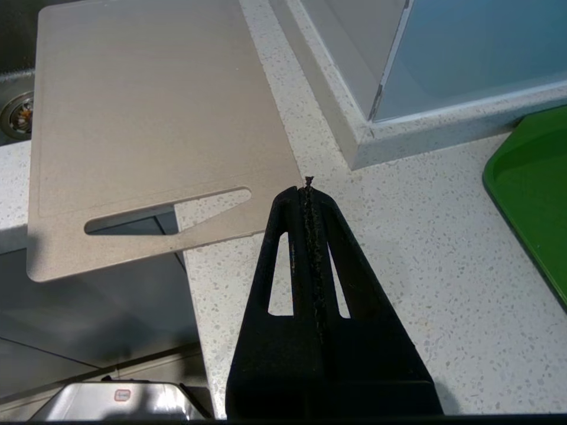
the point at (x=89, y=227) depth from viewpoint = 334 mm
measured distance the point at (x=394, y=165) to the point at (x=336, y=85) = 94 mm
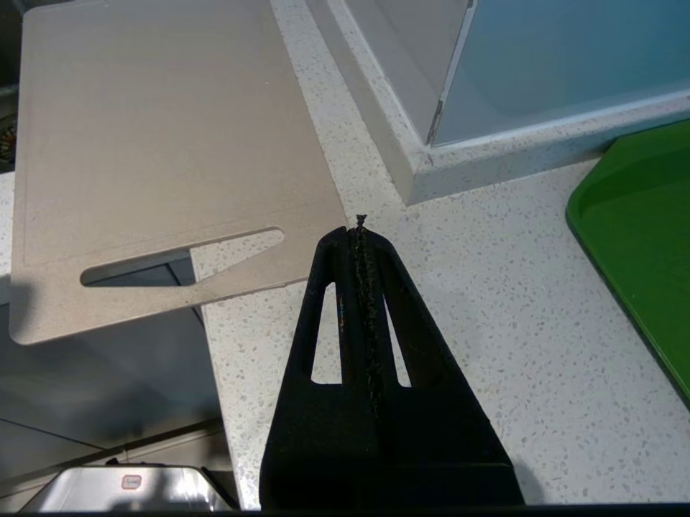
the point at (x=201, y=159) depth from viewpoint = 372 mm
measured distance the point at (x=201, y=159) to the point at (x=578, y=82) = 282 mm
